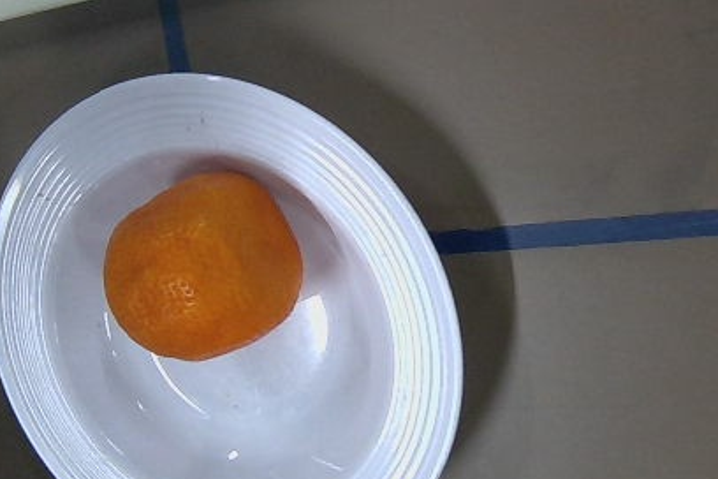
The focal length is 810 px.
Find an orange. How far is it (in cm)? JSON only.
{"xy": [203, 265], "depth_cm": 29.6}
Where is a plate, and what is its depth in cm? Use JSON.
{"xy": [298, 446], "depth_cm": 36.8}
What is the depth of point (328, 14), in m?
0.325
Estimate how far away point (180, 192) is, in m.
0.314
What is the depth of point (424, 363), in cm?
32.5
